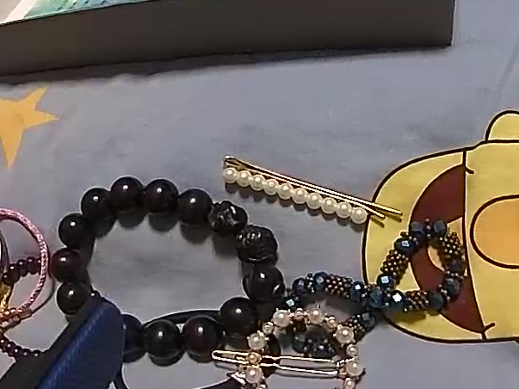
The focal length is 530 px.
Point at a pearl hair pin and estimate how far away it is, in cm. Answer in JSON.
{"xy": [240, 172], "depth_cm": 19.7}
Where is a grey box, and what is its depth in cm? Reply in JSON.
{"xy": [355, 13], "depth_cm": 20.8}
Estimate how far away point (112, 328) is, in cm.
10.4
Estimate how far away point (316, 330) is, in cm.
17.8
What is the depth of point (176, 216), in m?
0.199
